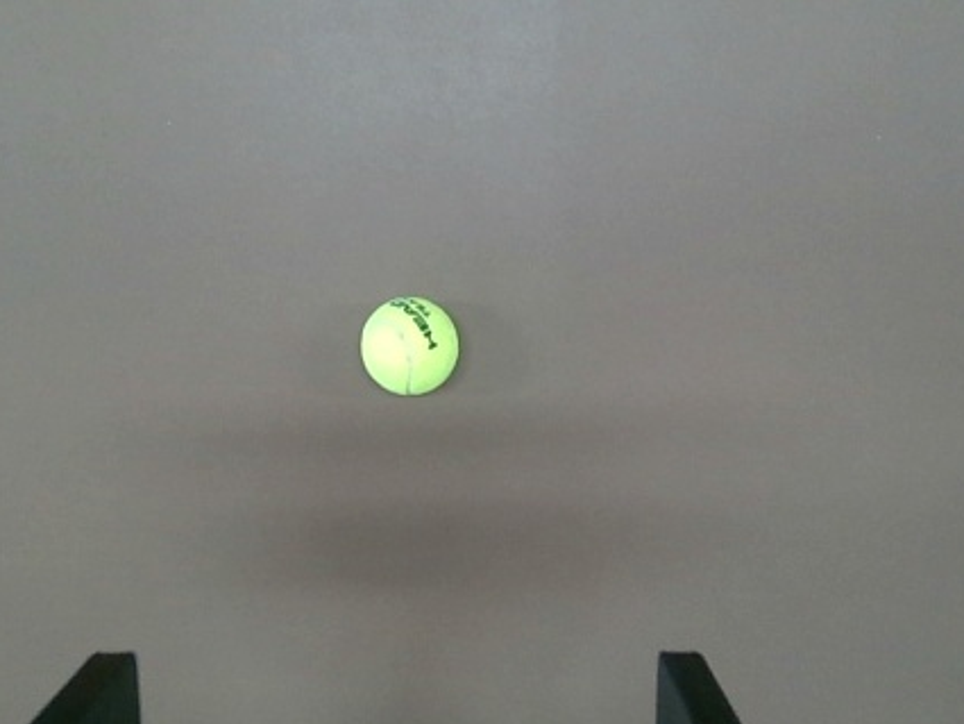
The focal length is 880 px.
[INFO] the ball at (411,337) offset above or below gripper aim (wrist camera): up by 2.4 cm
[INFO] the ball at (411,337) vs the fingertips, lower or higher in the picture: higher
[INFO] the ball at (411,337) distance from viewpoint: 57.9 cm
